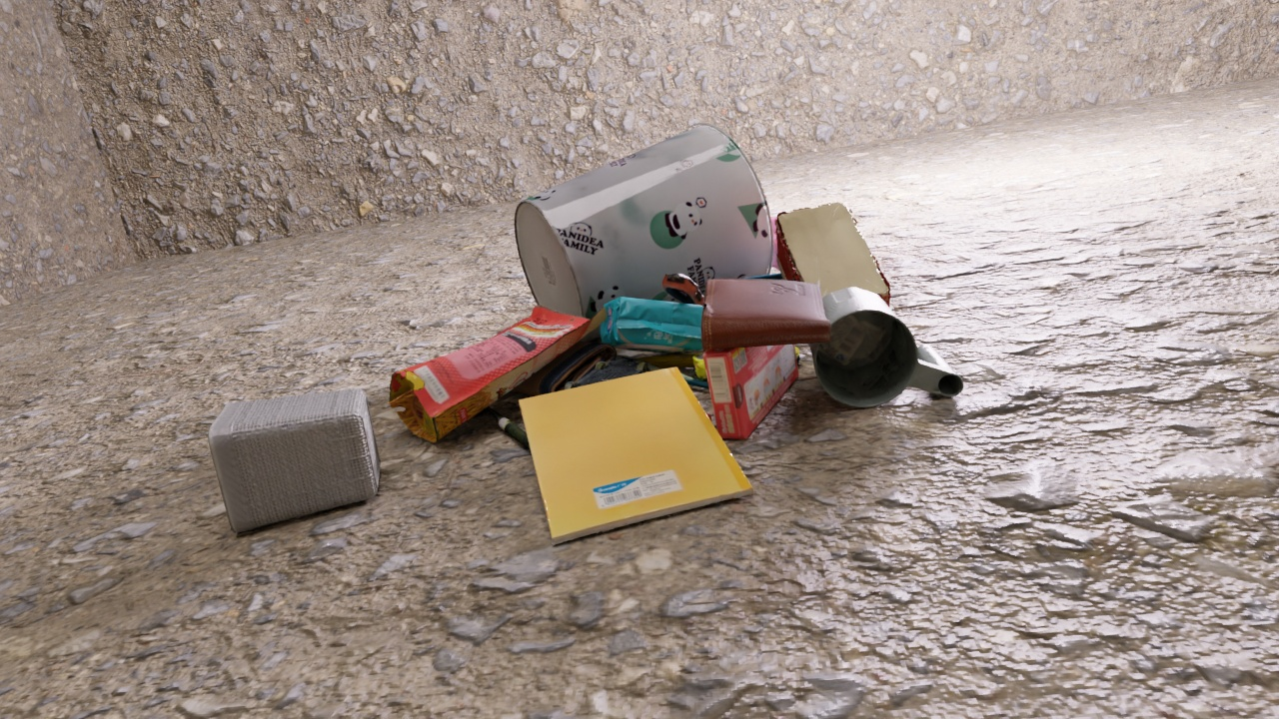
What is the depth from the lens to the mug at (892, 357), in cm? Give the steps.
Edge pixels: (842, 288), (950, 397)
Real size across the view ≈ 13.3 cm
Size in the image = √((950 − 842)² + (397 − 288)²) = 153 px
Focal length ≈ 920 px
Depth = focal length × real size ÷ size in the image = 920 × 13.3 ÷ 153 = 80.0 cm
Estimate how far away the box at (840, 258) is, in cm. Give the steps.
Edge pixels: (777, 259), (877, 260)
Real size across the view ≈ 10.4 cm
Size in the image = √((877 − 777)² + (260 − 259)²) = 100 px
Depth = focal length × real size ÷ size in the image = 920 × 10.4 ÷ 100 = 95.7 cm
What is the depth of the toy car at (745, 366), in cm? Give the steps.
Edge pixels: (703, 368), (798, 363)
Real size across the view ≈ 9.2 cm
Size in the image = √((798 − 703)² + (368 − 363)²) = 95 px
Depth = focal length × real size ÷ size in the image = 920 × 9.2 ÷ 95 = 89.1 cm
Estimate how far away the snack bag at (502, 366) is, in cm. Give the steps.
Edge pixels: (411, 431), (582, 316)
Real size across the view ≈ 20.3 cm
Size in the image = √((582 − 411)² + (431 − 316)²) = 206 px
Depth = focal length × real size ÷ size in the image = 920 × 20.3 ÷ 206 = 90.7 cm
